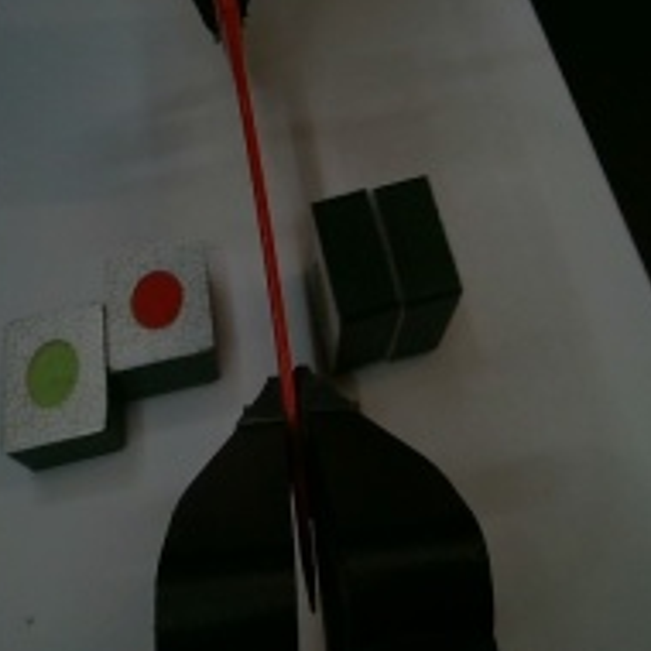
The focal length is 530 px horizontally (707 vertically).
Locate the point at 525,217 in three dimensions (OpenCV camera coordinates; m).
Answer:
(0.086, -0.035, 0.235)

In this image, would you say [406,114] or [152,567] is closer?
[152,567]

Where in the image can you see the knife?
[251, 155]

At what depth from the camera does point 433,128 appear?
24.6cm

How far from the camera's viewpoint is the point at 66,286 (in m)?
0.214

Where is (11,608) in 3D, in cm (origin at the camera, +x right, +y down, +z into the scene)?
(-10.9, 7.4, 17.3)

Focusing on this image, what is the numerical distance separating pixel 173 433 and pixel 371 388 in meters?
0.075

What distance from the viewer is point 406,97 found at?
0.818ft

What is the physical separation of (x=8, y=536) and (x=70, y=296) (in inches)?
2.91

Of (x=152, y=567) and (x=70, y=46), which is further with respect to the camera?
(x=70, y=46)

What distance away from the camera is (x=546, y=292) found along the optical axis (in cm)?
22.4

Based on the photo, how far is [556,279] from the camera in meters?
0.226

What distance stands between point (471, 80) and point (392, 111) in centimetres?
4.1

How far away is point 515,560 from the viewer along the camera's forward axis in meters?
0.185

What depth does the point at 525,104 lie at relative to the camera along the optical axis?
251 millimetres

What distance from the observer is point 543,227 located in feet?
0.766

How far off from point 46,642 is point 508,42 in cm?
27.4
